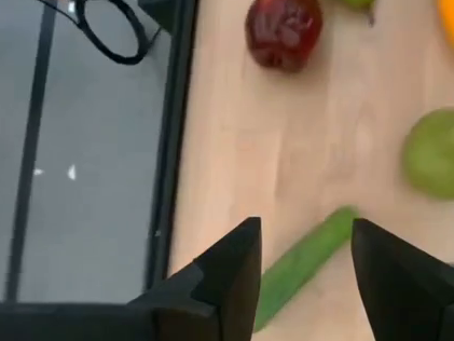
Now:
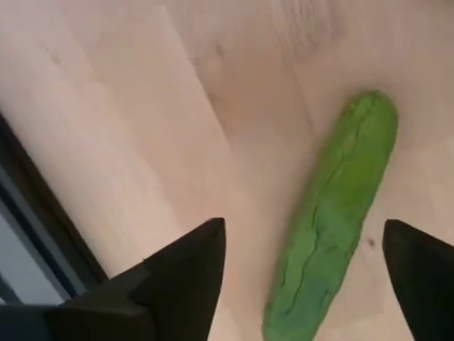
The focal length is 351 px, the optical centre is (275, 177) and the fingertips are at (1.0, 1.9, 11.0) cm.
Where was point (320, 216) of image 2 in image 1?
[299, 253]
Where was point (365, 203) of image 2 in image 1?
[320, 258]
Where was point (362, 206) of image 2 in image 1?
[321, 258]
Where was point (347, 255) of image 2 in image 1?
[304, 279]
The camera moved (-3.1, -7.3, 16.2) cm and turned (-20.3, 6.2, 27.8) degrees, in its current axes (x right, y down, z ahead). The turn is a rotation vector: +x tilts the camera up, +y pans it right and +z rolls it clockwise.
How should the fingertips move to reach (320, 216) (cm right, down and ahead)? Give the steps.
Same point in image 1: (299, 253)
Lens distortion: small
Without the rotation = (299, 253) rotated by (20.3, -6.2, -27.8) degrees = (265, 121)
Disparity in y = 121 - 216 = -95 px
Pixels from centre = 121 - 177 = -56 px
Depth = (focal length · move down - pixels from centre · move ahead) / disparity = (351 · (-7.3) - (-56) · 16.2) / (-95) = (-2562.3 - (-907.2)) / (-95) = -1655.1 / (-95) = 17.4 cm
Right of the camera = (x - centre x) · depth / focal length = (320 - 275) · 17.4 / 351 = 2.2 cm
Down from the camera = (y - centre y) · depth / focal length = (216 - 177) · 17.4 / 351 = 1.9 cm
From the fingertips = (right, down, depth) - fingertips = (2.2, 1.9, 17.4) - (1.0, 1.9, 11.0) = (1.2, 0.0, 6.4) cm
Would closing now pinch that exact spot? no
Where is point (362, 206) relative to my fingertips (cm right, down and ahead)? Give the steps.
Same point in image 1: (321, 258)
Lens distortion: small
Without the rotation = (321, 258) rotated by (20.3, -6.2, -27.8) degrees = (286, 115)
Disparity in y = 115 - 206 = -91 px
Pixels from centre = 115 - 177 = -62 px
Depth = (focal length · move down - pixels from centre · move ahead) / disparity = (351 · (-7.3) - (-62) · 16.2) / (-91) = (-2562.3 - (-1004.4)) / (-91) = -1557.9 / (-91) = 17.1 cm
Right of the camera = (x - centre x) · depth / focal length = (362 - 275) · 17.1 / 351 = 4.2 cm
Down from the camera = (y - centre y) · depth / focal length = (206 - 177) · 17.1 / 351 = 1.4 cm
From the fingertips = (right, down, depth) - fingertips = (4.2, 1.4, 17.1) - (1.0, 1.9, 11.0) = (3.2, -0.5, 6.1) cm
Would closing now pinch that exact spot? no
